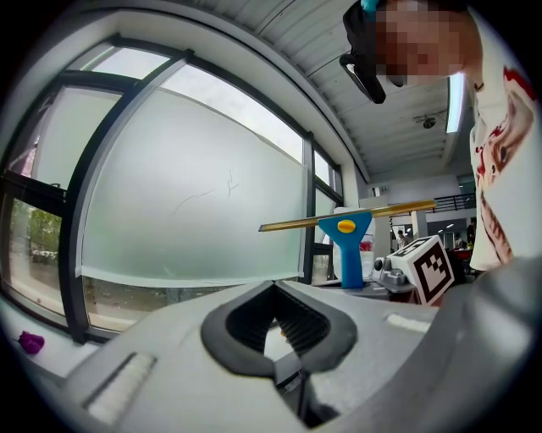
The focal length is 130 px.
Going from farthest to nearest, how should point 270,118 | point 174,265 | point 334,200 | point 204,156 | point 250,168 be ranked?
point 334,200 → point 270,118 → point 250,168 → point 204,156 → point 174,265

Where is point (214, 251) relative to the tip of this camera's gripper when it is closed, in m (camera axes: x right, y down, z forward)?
(-0.357, 0.158, 0.610)

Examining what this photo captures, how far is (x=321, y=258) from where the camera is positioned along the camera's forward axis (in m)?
1.358

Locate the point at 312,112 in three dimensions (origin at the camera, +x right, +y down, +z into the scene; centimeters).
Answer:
(46.9, -120.4, 119.6)

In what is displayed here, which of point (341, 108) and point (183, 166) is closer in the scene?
point (183, 166)

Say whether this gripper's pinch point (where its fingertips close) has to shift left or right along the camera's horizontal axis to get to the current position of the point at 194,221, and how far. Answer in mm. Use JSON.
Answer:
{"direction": "left", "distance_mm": 452}

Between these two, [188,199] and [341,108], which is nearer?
[188,199]

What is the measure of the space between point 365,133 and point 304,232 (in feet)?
6.163

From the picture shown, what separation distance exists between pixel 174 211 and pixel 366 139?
263.9 cm

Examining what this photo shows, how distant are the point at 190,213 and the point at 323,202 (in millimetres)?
1463

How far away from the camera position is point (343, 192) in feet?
6.325

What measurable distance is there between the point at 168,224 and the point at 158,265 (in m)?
0.222

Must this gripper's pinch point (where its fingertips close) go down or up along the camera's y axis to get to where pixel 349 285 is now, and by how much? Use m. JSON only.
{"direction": "down", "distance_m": 0.033}

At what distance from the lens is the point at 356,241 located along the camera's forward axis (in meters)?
0.148

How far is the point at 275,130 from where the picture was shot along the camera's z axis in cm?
122.0

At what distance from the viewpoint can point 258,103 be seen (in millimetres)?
1086

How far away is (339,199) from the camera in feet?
5.976

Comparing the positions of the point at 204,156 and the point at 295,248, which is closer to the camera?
the point at 204,156

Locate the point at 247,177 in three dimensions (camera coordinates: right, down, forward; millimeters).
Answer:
(-184, -298, 923)

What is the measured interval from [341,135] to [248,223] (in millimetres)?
1812

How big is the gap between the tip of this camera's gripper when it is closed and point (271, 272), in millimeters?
966

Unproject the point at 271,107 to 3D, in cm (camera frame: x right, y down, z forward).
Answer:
(-0.9, -119.3, 114.2)

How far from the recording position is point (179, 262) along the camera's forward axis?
585mm

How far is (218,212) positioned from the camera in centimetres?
75.8

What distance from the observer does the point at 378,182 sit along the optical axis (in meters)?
2.390

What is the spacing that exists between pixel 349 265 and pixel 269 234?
34.61 inches

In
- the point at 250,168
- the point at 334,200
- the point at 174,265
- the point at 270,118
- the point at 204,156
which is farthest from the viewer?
the point at 334,200
